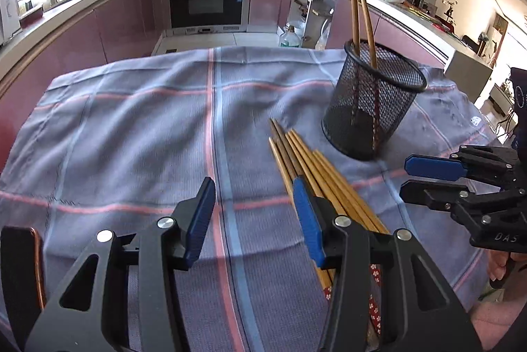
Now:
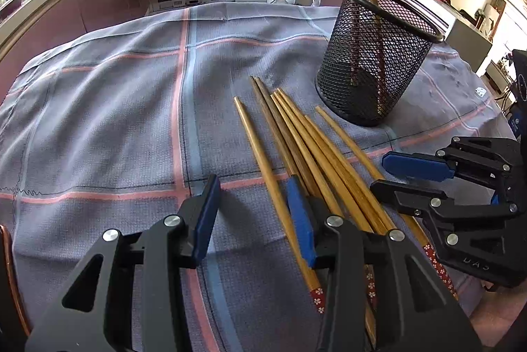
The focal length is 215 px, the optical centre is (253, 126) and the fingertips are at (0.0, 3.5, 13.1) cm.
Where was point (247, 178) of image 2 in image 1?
[267, 200]
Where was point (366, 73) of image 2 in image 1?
[364, 115]
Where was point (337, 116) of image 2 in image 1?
[338, 152]
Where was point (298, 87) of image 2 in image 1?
[308, 128]
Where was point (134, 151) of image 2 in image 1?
[173, 176]
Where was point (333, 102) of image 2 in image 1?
[336, 140]
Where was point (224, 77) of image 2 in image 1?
[247, 118]
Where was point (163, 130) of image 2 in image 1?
[199, 160]
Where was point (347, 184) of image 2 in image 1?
[345, 207]
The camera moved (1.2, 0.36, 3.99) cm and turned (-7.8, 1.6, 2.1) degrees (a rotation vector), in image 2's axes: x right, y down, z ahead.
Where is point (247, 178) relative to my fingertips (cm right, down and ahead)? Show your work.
Same point in image 1: (267, 200)
Lens distortion: small
Corrected for the turn = (267, 200) rotated by (7.8, -1.6, -2.1) degrees = (263, 168)
Parallax in x = 263 - 247 = 16 px
Pixels from centre = 263 - 253 = 10 px
Depth = (focal length * move right - pixels from centre * move ahead) / parallax = (215 * 1.2 - 10 * 3.99) / 16 = (258 - 39.9) / 16 = 218.1 / 16 = 13.6 cm
Right of the camera = (x - centre x) * depth / focal length = (247 - 253) * 13.6 / 215 = -0.4 cm
Down from the camera = (y - centre y) * depth / focal length = (178 - 126) * 13.6 / 215 = 3.3 cm
Offset = (right, down, depth) - fingertips = (-0.4, 3.3, 13.6) - (0.0, 3.5, 13.1) = (-0.4, -0.2, 0.5) cm
Is that point where the fingertips would close? maybe
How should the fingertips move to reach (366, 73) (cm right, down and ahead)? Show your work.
Same point in image 1: (364, 115)
Lens distortion: too large to triangulate
Depth by eye ≈ 13.4 cm
Right of the camera ≈ 8.0 cm
Down from the camera ≈ -3.8 cm
Offset = (right, down, depth) - fingertips = (8.0, -3.8, 13.4) - (0.0, 3.5, 13.1) = (8.0, -7.3, 0.3) cm
Is that point where the fingertips would close? no
